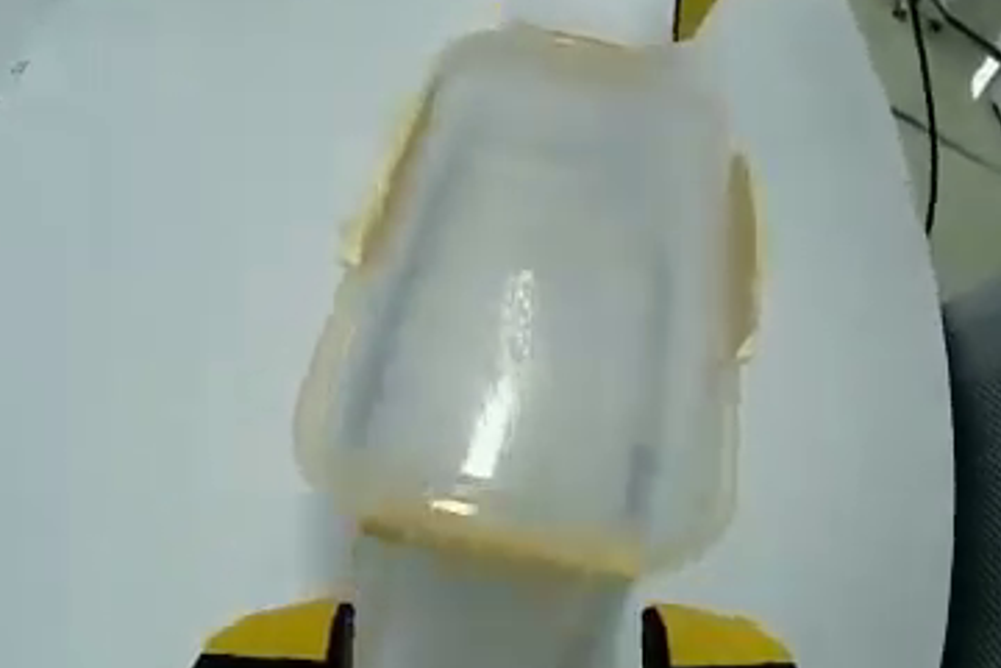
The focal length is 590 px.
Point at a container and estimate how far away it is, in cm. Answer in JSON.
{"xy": [521, 391], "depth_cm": 21.5}
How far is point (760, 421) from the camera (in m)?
0.22
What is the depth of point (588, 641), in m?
0.18
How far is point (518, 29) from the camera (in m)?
0.31
